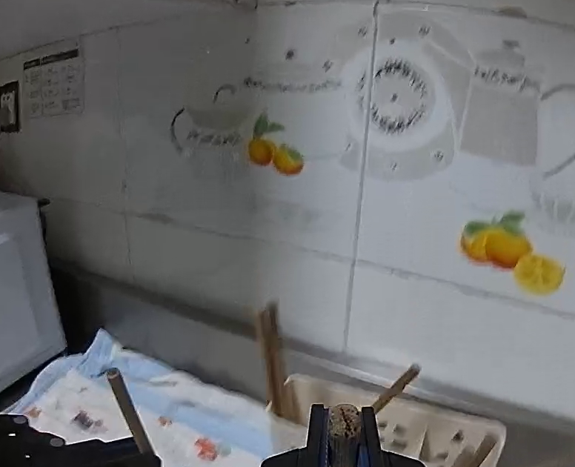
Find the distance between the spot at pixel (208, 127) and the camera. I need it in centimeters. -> approximately 48.9cm
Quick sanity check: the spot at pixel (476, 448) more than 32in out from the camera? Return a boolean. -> false
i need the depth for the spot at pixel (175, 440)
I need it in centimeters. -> approximately 49.2cm
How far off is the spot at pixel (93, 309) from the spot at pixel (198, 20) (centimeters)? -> approximately 44.5cm
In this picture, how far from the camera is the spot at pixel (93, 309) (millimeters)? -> approximately 656mm
